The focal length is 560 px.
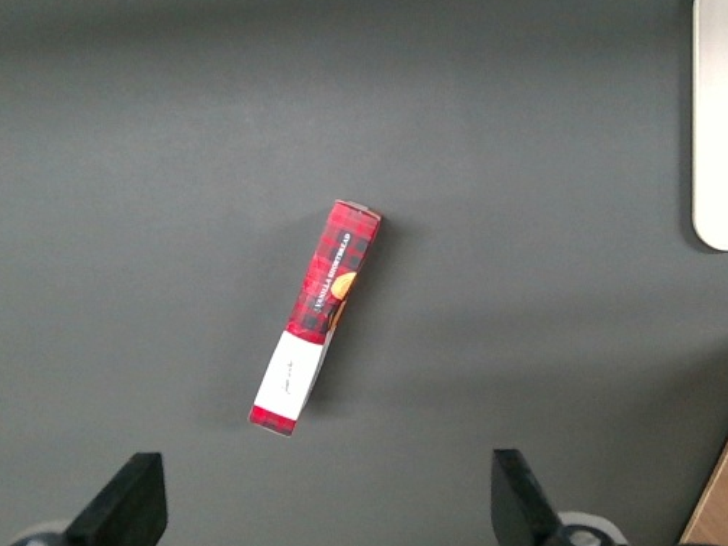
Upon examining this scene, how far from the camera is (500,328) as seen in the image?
0.562 metres

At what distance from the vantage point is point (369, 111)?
1.763 feet

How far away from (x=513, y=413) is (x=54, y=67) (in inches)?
22.47

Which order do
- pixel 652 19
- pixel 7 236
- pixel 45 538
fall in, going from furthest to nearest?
pixel 7 236
pixel 652 19
pixel 45 538

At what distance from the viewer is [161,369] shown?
1.901 feet

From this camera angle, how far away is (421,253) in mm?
555

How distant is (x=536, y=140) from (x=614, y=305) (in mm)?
181

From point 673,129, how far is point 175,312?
520mm

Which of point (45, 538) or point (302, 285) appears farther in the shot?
point (302, 285)

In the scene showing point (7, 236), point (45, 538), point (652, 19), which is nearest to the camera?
point (45, 538)

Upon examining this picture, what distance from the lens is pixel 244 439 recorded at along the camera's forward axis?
1.928 feet

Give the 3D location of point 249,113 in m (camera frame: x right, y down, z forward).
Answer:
(-0.111, -0.154, 0.541)

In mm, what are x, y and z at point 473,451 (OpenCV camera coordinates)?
(115, 187, 586)

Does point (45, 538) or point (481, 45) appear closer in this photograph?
point (45, 538)

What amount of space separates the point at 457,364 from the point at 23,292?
44.9 cm

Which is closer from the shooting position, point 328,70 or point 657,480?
point 328,70

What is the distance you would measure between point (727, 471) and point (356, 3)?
0.581 metres

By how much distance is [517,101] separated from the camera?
531 mm

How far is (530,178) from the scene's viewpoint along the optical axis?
0.540 m

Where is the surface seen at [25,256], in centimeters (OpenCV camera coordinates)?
(-34.4, -1.7, 56.6)

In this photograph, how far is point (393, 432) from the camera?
582 mm

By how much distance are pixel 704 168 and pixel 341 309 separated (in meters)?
0.372

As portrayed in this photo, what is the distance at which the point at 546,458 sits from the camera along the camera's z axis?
587 millimetres
